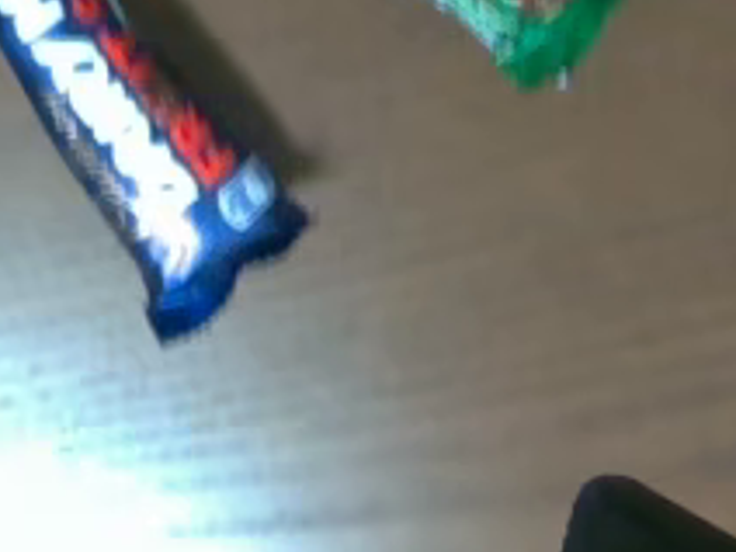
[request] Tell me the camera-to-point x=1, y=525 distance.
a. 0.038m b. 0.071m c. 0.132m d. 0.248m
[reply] d.
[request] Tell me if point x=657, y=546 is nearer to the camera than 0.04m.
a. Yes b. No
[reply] b.
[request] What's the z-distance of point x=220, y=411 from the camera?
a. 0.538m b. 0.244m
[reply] b.
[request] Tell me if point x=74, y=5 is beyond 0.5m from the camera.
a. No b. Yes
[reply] a.
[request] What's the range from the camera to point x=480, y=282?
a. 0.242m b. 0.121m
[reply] a.
